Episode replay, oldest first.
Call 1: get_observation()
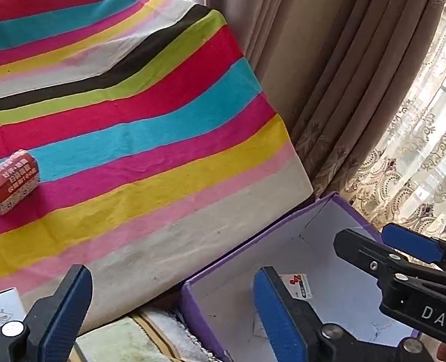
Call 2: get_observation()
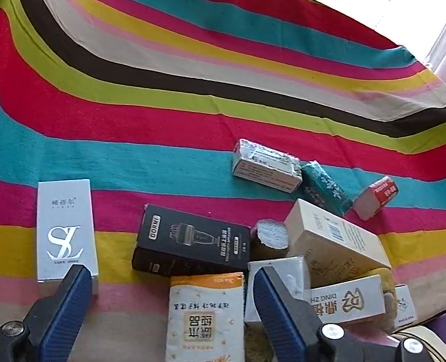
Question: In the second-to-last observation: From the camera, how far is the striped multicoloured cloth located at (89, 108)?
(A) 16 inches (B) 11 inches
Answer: (A) 16 inches

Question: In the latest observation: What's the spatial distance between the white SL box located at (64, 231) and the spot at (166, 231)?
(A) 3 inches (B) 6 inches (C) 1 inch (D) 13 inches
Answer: (A) 3 inches

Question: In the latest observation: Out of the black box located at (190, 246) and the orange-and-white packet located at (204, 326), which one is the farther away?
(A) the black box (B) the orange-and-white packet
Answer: (A) the black box

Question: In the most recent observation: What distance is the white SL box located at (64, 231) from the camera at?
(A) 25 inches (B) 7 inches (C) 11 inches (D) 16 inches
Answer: (B) 7 inches

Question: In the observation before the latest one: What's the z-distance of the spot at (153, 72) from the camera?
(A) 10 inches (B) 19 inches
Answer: (B) 19 inches

